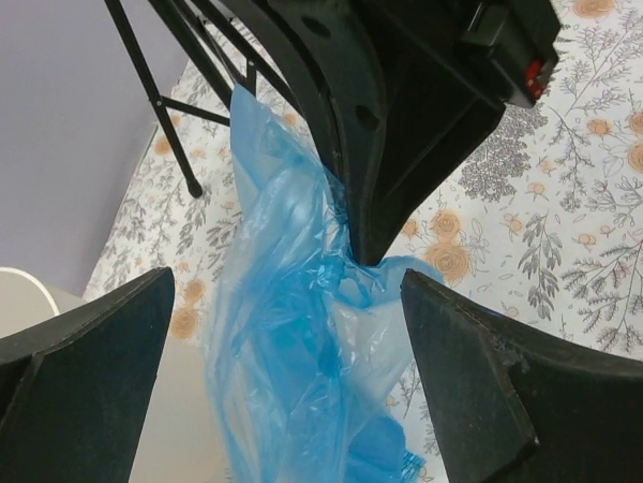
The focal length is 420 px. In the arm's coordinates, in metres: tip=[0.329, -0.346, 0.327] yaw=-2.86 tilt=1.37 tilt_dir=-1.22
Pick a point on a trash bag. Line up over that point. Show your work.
Trash bag: pixel (308, 349)
Going straight down, the gripper lands at: (304, 296)
Gap right in the picture ~ -0.005 m
Gap up in the picture ~ -0.016 m
Picture right, in the arm's axes = (cos(yaw), sin(yaw)) = (cos(-2.86), sin(-2.86)) = (-0.961, -0.278)
Picture up, in the arm's axes = (-sin(yaw), cos(yaw)) = (0.278, -0.961)
Move = gap right * picture right + gap up * picture up = -0.005 * (-0.961, -0.278) + (-0.016) * (0.278, -0.961) = (0.000, 0.017) m
Goal = tip + move = (0.329, -0.346) + (0.000, 0.017) = (0.329, -0.329) m
Distance to move = sqrt(0.000**2 + 0.017**2) = 0.017 m
Lined up before moving (within 0.02 m)? 0.017 < 0.02, so yes
